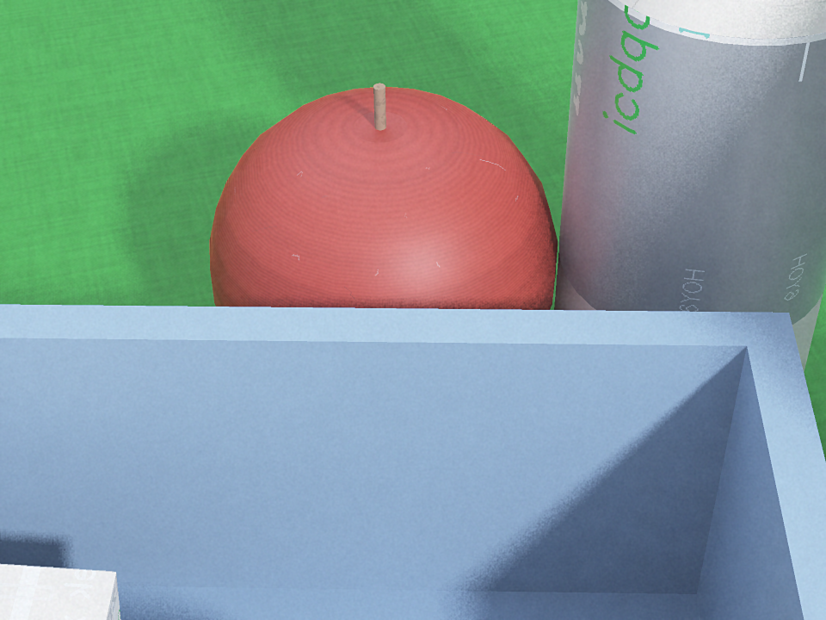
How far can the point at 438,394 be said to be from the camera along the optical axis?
0.887ft

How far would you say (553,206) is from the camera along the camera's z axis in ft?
1.35

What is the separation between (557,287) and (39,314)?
0.407 feet

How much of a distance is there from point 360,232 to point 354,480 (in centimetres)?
5.1

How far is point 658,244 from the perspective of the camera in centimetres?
29.7

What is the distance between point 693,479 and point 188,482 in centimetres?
9.8

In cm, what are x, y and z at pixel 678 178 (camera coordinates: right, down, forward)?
(5.1, -2.5, 28.5)

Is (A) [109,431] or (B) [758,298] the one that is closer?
(A) [109,431]

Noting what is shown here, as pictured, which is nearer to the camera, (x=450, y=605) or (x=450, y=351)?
(x=450, y=351)

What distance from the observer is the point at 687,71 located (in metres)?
0.27

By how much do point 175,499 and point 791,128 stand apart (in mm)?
138

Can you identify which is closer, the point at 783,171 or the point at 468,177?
the point at 783,171

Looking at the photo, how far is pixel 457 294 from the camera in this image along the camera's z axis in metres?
0.30

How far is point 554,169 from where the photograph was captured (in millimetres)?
424

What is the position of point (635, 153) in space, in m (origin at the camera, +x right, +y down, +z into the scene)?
(0.043, -0.030, 0.287)

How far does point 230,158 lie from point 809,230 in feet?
0.62

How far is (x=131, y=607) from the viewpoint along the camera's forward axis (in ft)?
1.01

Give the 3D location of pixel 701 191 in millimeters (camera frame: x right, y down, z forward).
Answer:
(56, -23, 285)

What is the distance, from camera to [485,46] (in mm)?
472

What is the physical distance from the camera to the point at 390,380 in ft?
0.88
